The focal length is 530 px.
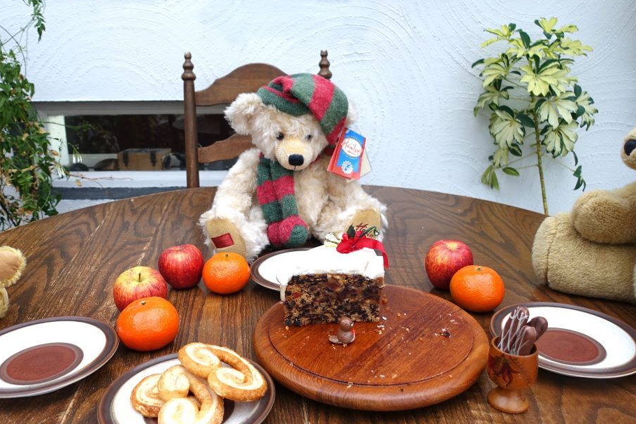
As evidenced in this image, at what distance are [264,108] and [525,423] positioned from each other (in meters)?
0.79

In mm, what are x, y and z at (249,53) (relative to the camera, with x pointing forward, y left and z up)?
(2056, 269, 615)

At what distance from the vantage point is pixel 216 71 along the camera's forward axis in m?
2.06

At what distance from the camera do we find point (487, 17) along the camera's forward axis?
2048 mm

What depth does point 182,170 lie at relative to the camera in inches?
94.5

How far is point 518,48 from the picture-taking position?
191 centimetres

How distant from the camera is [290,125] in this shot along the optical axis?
3.82 ft

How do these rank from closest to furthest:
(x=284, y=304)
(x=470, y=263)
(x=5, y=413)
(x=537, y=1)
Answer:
(x=5, y=413), (x=284, y=304), (x=470, y=263), (x=537, y=1)

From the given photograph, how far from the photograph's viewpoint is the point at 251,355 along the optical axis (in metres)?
0.80

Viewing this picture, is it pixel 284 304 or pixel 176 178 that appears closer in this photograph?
pixel 284 304

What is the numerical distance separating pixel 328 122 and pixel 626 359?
689mm

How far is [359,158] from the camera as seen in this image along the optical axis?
1213mm

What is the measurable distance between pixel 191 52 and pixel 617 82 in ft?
5.48

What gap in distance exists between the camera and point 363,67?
2098 millimetres

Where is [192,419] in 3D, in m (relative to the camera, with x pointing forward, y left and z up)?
(0.61, 0.15, -0.24)

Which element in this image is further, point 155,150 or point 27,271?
point 155,150

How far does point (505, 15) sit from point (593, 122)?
548mm

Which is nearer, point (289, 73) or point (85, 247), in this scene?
point (85, 247)

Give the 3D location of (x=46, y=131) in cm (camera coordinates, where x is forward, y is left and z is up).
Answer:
(222, 116, 35)

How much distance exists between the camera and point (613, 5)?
203 centimetres

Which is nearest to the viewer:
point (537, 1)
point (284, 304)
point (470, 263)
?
point (284, 304)

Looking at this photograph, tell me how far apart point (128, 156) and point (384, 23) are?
126cm

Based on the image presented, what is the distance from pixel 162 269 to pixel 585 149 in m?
1.88
